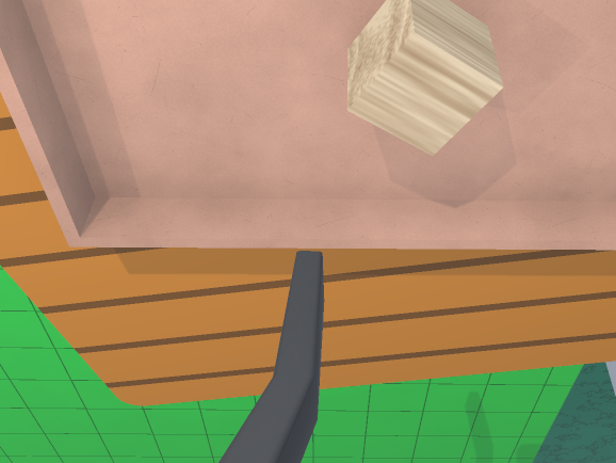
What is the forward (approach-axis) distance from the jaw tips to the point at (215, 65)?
Looks like 14.9 cm.
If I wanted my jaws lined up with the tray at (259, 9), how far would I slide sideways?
It comes to 7.4 cm left.
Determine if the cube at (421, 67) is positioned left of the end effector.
yes
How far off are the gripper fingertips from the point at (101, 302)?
I'd put it at 33.0 cm.
